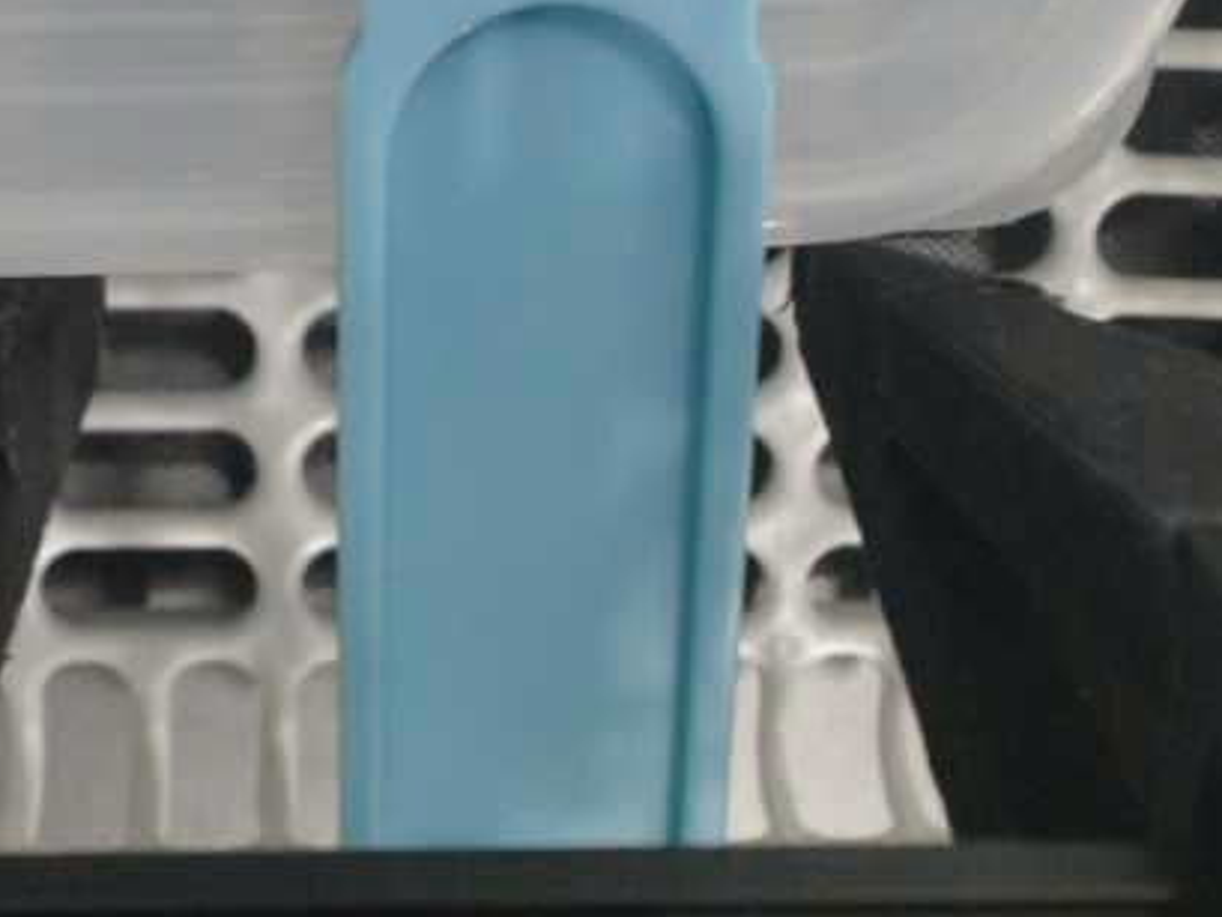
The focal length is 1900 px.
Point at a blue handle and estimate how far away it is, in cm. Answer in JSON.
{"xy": [554, 509], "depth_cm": 11.6}
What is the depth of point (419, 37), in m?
0.107
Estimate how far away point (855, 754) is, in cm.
22.0
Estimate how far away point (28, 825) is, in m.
0.215
